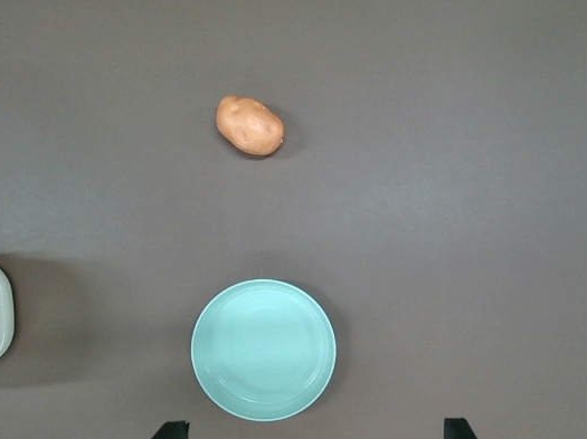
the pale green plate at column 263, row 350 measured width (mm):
200
